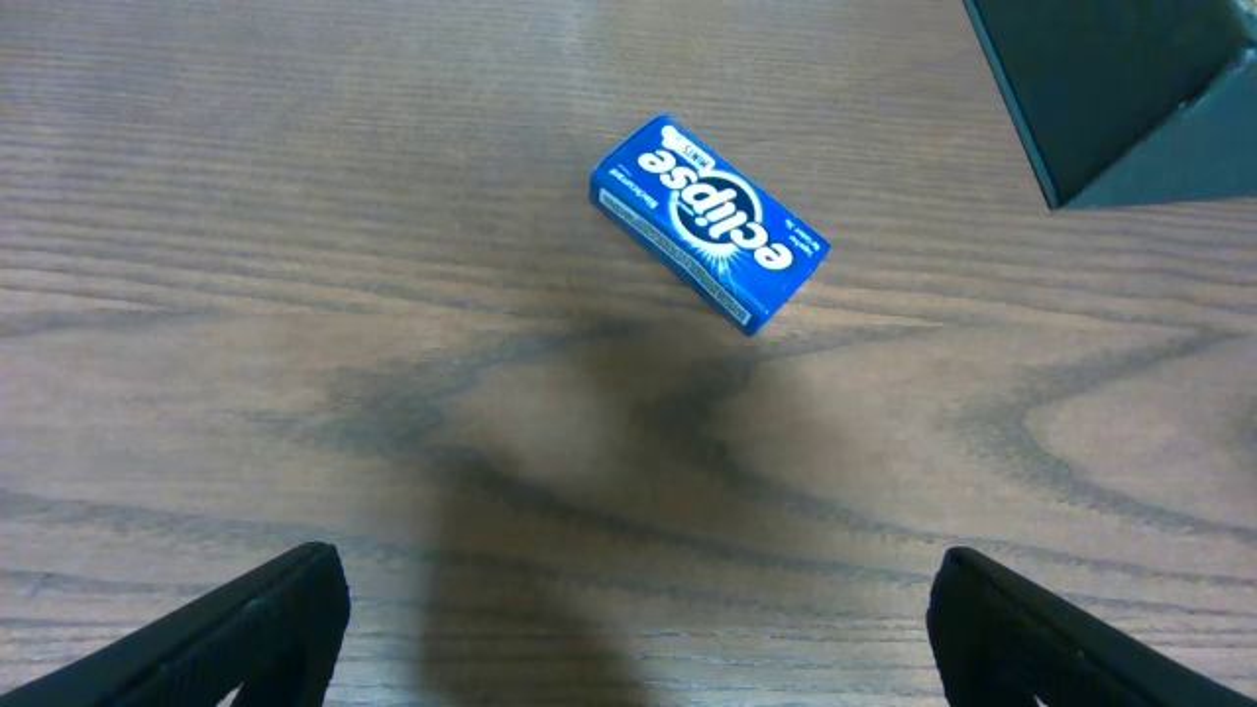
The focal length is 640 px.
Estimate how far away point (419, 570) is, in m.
0.186
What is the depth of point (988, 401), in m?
0.218
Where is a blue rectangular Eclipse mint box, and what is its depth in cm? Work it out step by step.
Position in the image: (696, 213)
Opposite edges: (619, 147), (792, 292)
Span in the image = √((792 − 619)² + (292 − 147)²) = 226 px
Actual span ≈ 7.6 cm
Distance from the camera = focal length × actual span / span in the image = 640 × 7.6 / 226 = 21.5 cm
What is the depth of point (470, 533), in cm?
19.1
